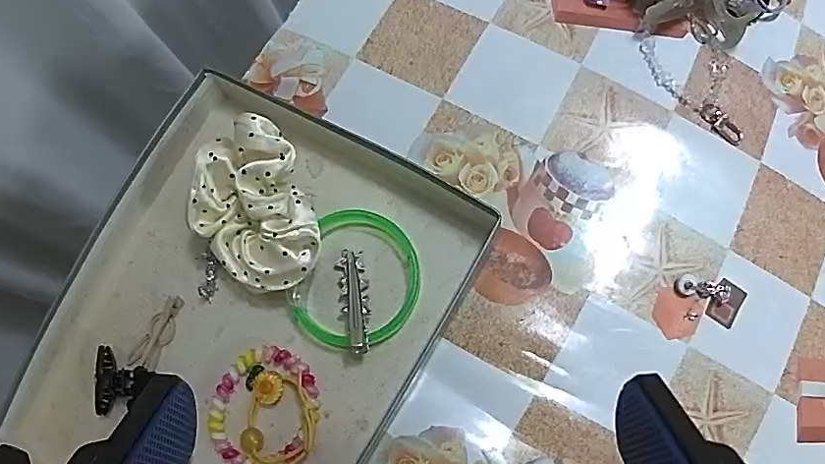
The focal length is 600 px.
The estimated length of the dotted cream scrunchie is 0.091m.
